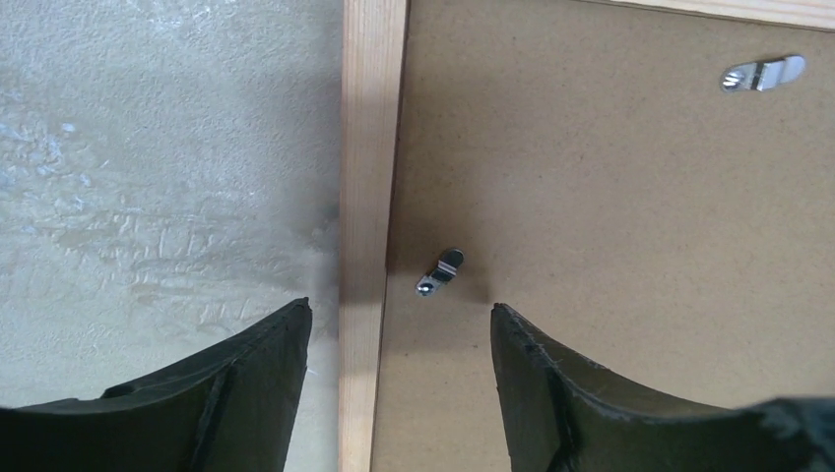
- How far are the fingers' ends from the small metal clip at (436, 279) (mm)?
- About 19 mm.
